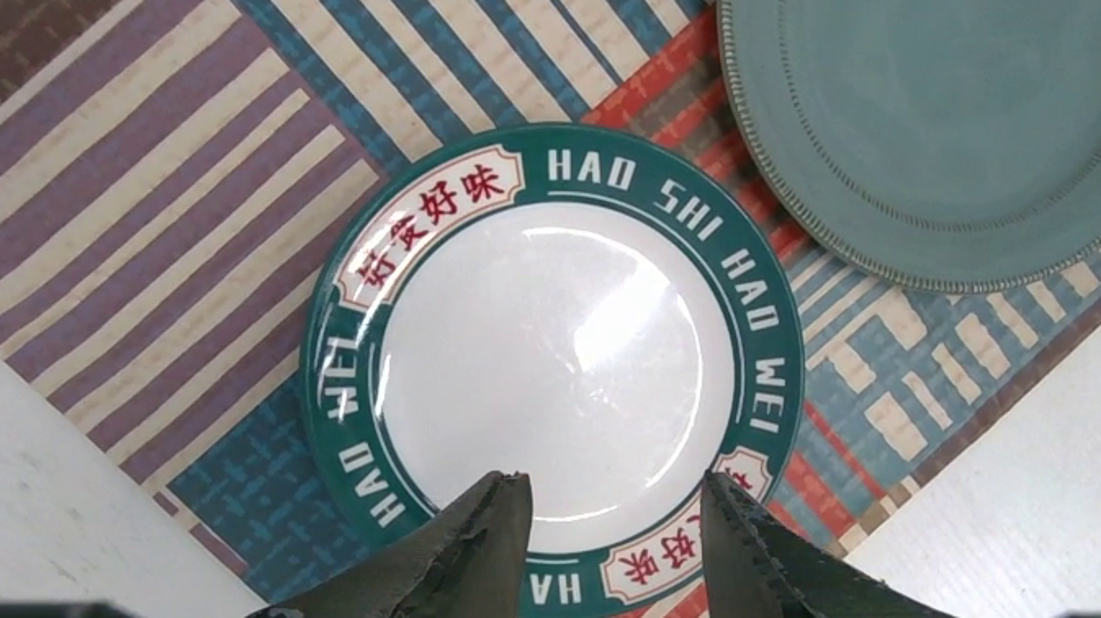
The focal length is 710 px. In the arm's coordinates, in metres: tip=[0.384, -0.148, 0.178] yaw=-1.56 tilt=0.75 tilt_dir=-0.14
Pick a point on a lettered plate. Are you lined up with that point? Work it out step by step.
Lettered plate: at (553, 352)
Where the gripper would land, going straight down: (564, 394)
Gap right in the picture: about -0.005 m
Gap up in the picture: about 0.018 m
Picture right, in the arm's axes = (cos(yaw), sin(yaw)) = (cos(-1.56), sin(-1.56)) = (0.011, -1.000)
Picture up, in the arm's axes = (-sin(yaw), cos(yaw)) = (1.000, 0.011)
Move = gap right * picture right + gap up * picture up = -0.005 * (0.011, -1.000) + 0.018 * (1.000, 0.011) = (0.018, 0.005) m
Target = tip + move = (0.384, -0.148) + (0.018, 0.005) = (0.402, -0.143) m
Length of the move = sqrt(0.018^2 + 0.005^2) = 0.019 m
Lined up (within 0.02 m)? 0.019 < 0.02, so yes
